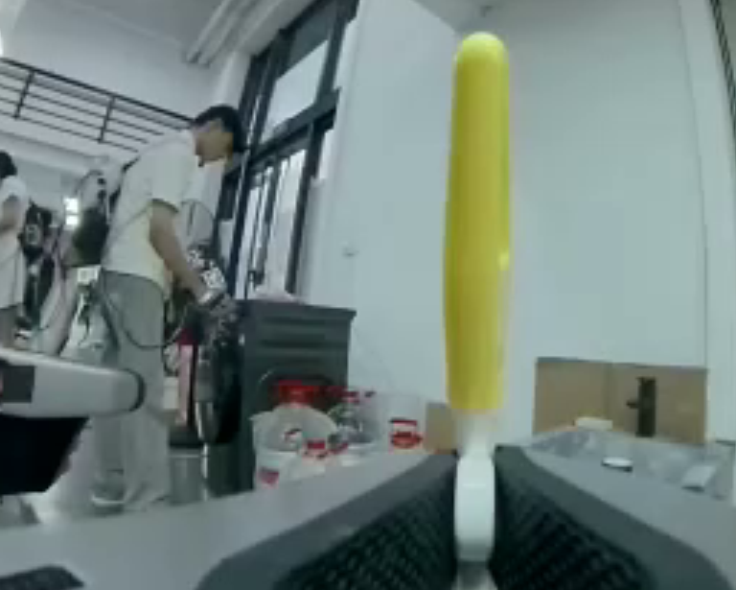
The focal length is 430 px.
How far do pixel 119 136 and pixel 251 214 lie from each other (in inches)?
114.70

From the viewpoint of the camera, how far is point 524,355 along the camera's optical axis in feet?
5.167

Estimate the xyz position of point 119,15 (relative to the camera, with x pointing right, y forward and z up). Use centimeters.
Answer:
(-403.1, 574.1, 401.6)

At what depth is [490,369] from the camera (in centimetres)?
10.4

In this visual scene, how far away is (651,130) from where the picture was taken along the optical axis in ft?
3.978

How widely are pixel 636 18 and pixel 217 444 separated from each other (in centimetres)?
241.4

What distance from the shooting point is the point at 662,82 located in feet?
3.868

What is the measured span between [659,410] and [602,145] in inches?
37.88

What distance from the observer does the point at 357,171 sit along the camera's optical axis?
2673 mm

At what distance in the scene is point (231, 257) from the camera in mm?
5184

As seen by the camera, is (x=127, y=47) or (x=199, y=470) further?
(x=127, y=47)

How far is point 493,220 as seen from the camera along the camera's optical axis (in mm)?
95

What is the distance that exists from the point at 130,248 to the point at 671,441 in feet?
5.732

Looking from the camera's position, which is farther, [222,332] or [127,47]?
[127,47]

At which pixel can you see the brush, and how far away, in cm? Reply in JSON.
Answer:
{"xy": [478, 234], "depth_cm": 9.6}

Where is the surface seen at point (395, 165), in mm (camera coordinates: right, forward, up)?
(135, 2363, 717)

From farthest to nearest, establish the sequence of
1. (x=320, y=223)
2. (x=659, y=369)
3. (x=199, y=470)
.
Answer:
(x=320, y=223), (x=199, y=470), (x=659, y=369)

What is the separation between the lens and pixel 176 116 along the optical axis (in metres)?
6.400
